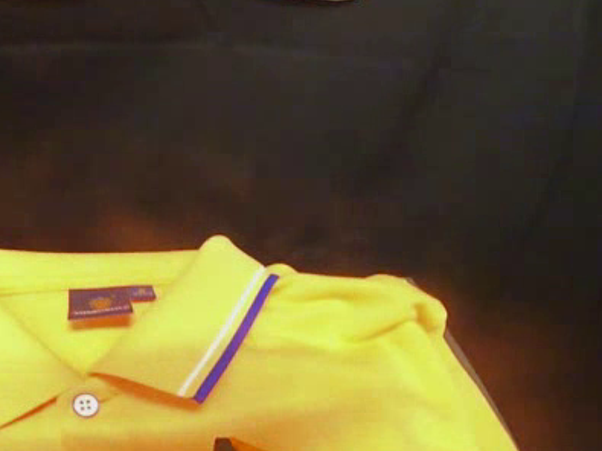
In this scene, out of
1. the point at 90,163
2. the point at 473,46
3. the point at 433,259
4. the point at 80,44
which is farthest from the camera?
the point at 433,259

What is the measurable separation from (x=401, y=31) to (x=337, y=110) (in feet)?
0.536

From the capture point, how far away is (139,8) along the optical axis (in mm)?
480

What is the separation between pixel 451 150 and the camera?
76.7 cm

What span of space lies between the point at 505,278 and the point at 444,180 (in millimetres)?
395

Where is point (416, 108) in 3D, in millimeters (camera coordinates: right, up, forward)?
(185, 191, 700)

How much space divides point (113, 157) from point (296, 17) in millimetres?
311

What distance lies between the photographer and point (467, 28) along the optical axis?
0.652m

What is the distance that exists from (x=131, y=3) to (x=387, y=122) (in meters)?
0.392

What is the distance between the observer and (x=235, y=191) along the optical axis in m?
0.672

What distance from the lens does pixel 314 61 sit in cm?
60.3

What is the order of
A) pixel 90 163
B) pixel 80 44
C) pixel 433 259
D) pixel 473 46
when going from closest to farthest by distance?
1. pixel 80 44
2. pixel 90 163
3. pixel 473 46
4. pixel 433 259

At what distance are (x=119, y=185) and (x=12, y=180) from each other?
0.139m

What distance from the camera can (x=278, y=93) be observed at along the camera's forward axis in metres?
0.610

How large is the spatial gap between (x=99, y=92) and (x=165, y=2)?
5.80 inches

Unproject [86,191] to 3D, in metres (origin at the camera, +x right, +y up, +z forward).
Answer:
(-0.274, 0.053, 0.588)

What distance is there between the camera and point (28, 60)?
18.13 inches

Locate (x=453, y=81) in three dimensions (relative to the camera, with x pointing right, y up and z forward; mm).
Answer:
(253, 241, 695)

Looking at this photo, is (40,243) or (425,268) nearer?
(40,243)

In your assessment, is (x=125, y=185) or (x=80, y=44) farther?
(x=125, y=185)

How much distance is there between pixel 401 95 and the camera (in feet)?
2.222

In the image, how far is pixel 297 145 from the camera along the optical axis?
665 mm
